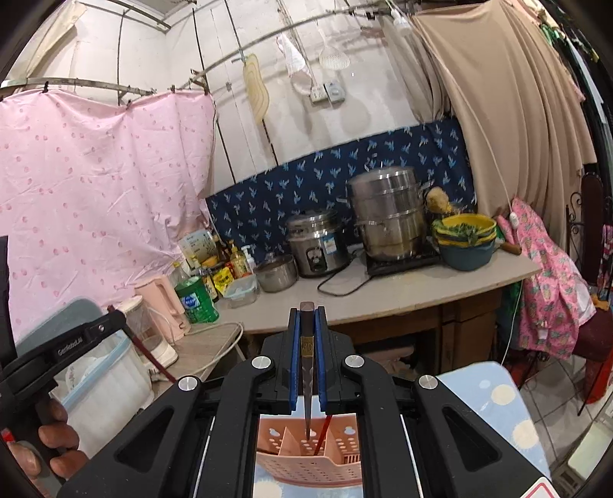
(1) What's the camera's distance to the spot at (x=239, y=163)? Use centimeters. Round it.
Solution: 128 cm
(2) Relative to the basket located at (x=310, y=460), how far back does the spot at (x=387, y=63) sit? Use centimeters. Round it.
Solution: 72 cm
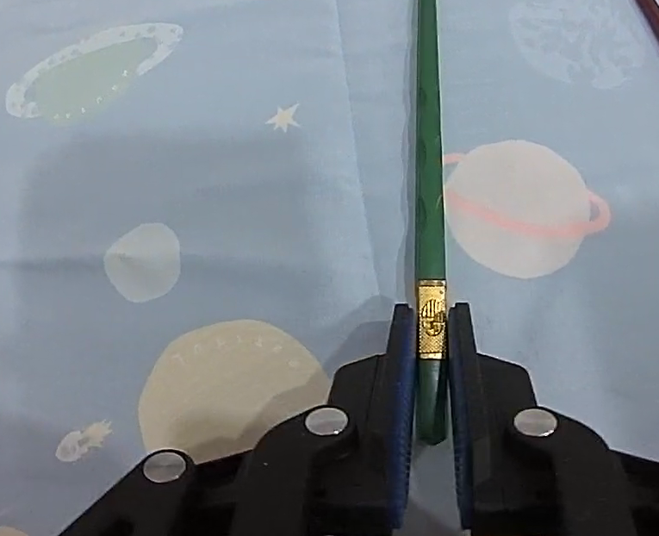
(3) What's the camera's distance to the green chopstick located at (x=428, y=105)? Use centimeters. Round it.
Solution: 15 cm
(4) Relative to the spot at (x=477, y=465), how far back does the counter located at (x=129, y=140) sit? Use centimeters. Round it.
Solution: 9 cm
